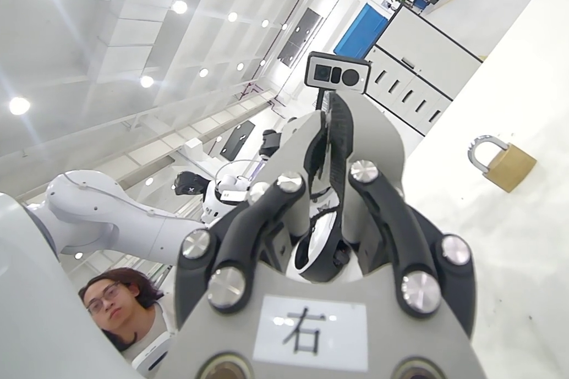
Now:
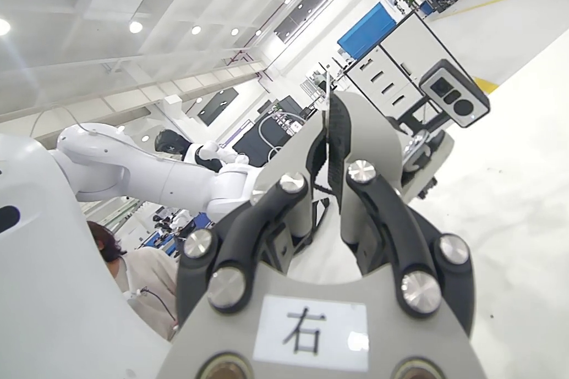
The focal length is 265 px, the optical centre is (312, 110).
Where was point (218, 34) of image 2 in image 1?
[225, 72]
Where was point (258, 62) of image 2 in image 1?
[268, 91]
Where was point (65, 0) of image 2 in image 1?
[77, 69]
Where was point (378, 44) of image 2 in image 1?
[374, 44]
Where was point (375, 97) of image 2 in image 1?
[382, 98]
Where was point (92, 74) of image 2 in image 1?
[114, 133]
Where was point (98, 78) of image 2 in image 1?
[120, 136]
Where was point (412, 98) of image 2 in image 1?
[422, 91]
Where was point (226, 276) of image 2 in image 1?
on the gripper
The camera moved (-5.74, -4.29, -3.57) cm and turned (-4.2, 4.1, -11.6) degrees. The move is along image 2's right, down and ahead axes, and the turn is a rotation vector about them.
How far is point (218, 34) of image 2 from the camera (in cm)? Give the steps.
In image 1: (225, 72)
Lens distortion: small
With the camera's turn undone = (225, 72) rotated by (4.2, -4.1, 11.6) degrees = (214, 31)
Disparity in x = 214 − 218 = -4 px, too small to triangulate
Depth ≈ 559.2 cm
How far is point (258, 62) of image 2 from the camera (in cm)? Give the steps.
In image 1: (268, 91)
Lens distortion: small
With the camera's turn undone = (268, 91) rotated by (4.2, -4.1, 11.6) degrees = (255, 60)
Disparity in x = 255 − 258 = -3 px, too small to triangulate
Depth ≈ 619.3 cm
